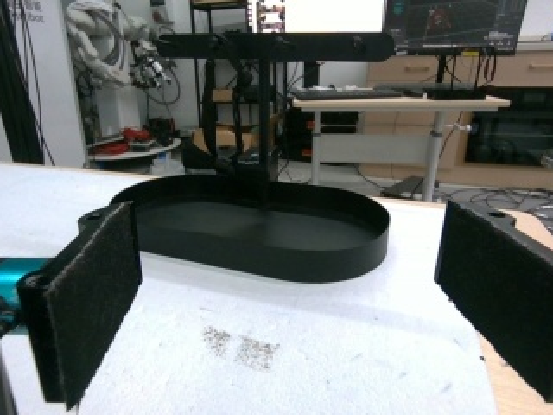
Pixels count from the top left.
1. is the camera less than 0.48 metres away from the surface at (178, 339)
yes
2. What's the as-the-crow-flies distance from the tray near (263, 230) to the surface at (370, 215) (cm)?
11.6 centimetres
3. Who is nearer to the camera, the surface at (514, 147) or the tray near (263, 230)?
the tray near (263, 230)
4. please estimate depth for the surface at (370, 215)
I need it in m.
0.412 metres
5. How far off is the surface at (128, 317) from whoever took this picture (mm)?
264 millimetres
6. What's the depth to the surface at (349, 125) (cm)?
267.0 centimetres
